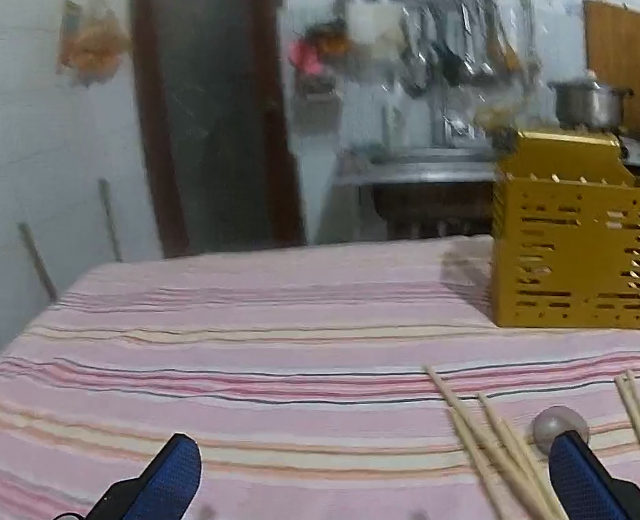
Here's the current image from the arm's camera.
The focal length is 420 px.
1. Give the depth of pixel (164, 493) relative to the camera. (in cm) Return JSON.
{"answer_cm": 8.3}
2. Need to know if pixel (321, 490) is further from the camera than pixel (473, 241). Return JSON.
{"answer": false}
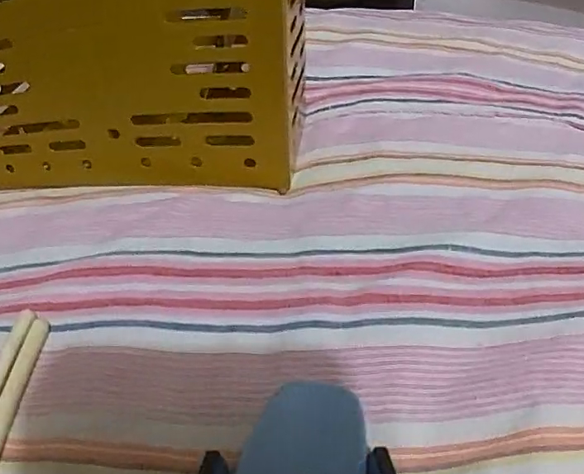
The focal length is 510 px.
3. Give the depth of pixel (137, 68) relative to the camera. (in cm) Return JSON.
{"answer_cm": 18.3}
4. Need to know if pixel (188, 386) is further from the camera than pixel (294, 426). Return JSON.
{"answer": true}
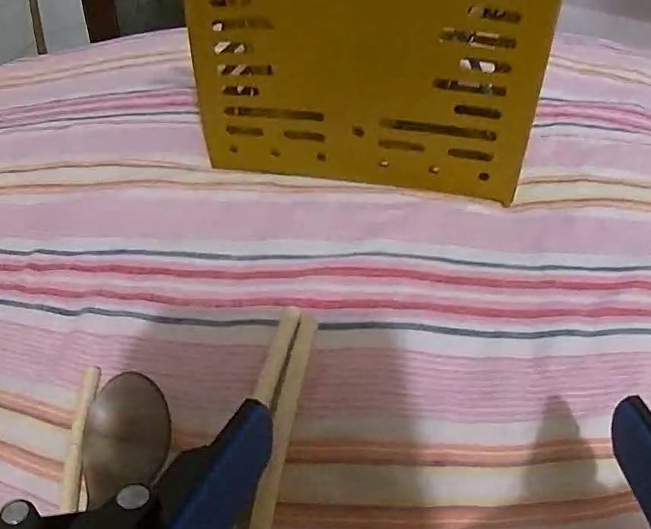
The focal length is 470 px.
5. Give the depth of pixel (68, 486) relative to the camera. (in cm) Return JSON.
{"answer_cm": 12.5}
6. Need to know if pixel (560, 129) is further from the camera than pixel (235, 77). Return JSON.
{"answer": true}
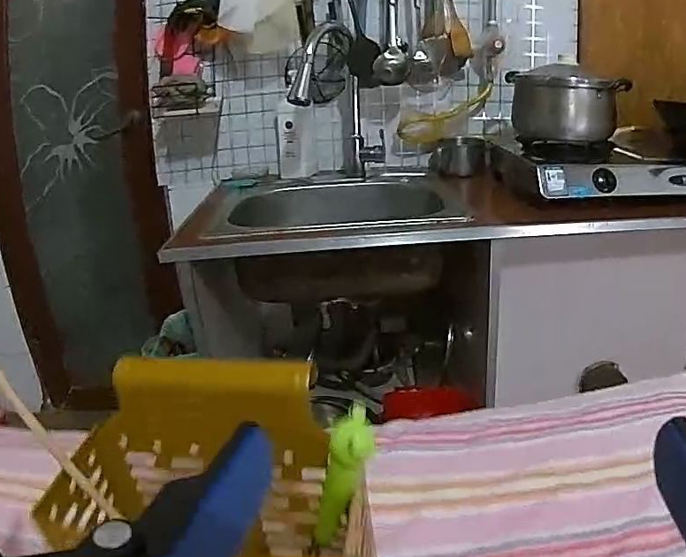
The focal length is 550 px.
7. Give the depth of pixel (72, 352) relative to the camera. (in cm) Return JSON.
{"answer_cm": 172.9}
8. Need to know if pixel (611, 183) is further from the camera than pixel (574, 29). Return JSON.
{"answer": false}
